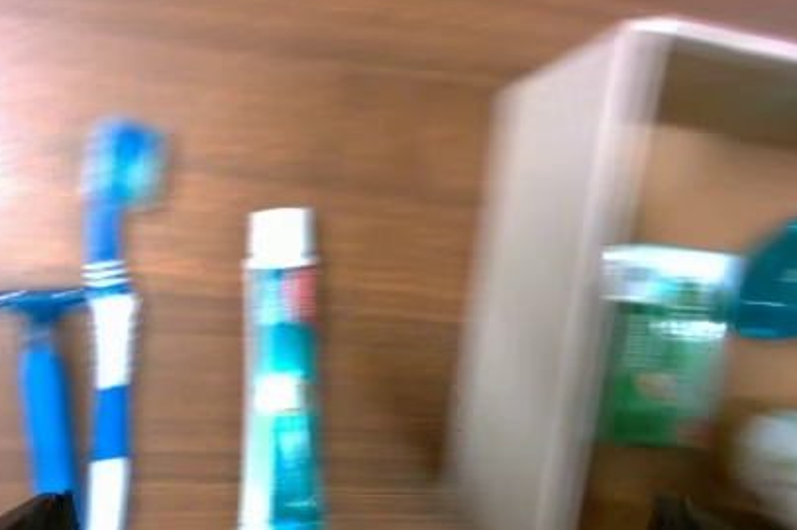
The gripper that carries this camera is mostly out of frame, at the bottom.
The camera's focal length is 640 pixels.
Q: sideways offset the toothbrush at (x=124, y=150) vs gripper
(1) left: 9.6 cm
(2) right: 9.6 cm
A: 1
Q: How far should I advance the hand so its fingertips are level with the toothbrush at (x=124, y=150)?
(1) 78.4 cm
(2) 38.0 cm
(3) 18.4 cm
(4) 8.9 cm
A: 3
